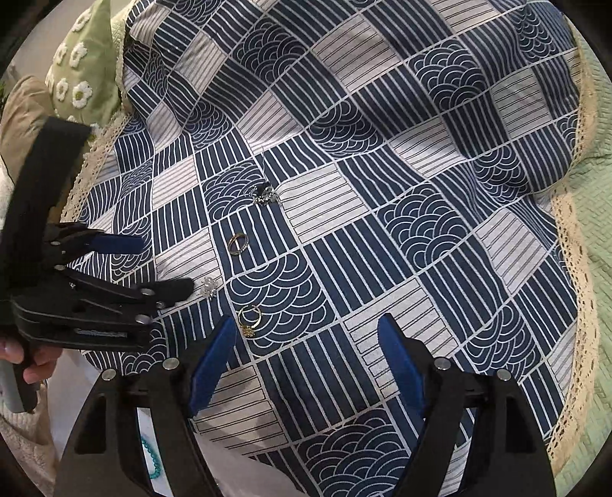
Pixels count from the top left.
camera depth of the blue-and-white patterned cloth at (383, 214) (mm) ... 208
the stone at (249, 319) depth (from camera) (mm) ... 179
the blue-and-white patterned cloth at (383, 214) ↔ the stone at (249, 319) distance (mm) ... 149
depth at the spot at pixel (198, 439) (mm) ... 135
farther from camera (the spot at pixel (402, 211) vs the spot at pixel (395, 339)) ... spot at pixel (402, 211)
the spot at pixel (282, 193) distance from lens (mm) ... 224
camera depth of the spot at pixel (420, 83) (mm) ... 170
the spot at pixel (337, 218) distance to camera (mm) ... 211
